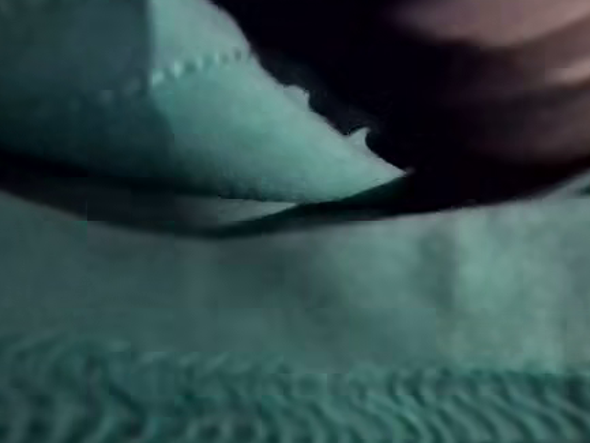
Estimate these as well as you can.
The z-distance from the camera to pixel x=380, y=344 is 2.8in.
Pixel x=530, y=247 and pixel x=51, y=289 sit about 3.3in from each other.
Between pixel x=372, y=266 and pixel x=519, y=52, the one lying at greater depth is pixel x=372, y=266.
From the lens, pixel x=530, y=247 is about 3.1in away.
The camera's distance to pixel x=51, y=289 comes out to 2.4in.
Measured point to point, pixel x=372, y=266 and pixel x=519, y=52 are 1.5in apart.
